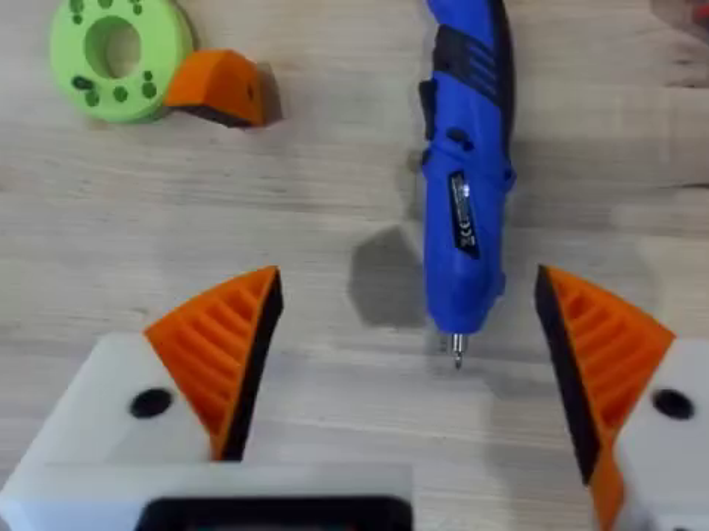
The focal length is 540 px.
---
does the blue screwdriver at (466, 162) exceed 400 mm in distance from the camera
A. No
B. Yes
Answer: A
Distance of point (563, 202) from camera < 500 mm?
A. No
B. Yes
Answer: B
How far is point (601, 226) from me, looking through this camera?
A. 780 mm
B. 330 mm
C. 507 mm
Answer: B
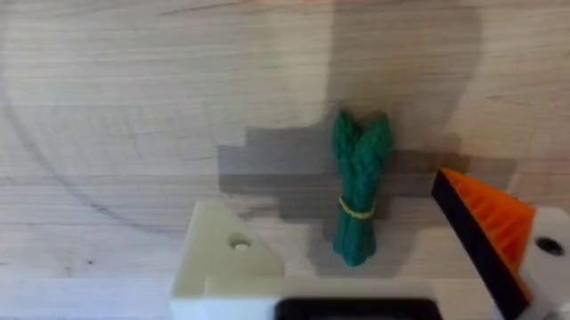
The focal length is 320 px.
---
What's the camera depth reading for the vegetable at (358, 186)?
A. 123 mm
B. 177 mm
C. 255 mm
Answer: B
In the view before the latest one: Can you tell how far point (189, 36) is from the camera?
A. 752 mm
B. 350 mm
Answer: B
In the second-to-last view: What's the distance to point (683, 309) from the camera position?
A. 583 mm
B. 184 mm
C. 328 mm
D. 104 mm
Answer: C
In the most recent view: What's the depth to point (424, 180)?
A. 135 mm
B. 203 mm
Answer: B
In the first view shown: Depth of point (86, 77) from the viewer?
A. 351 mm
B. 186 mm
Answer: A
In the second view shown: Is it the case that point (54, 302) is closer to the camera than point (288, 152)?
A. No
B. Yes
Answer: A
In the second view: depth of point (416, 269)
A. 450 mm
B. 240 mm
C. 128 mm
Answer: B
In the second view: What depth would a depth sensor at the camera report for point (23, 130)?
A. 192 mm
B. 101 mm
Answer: A
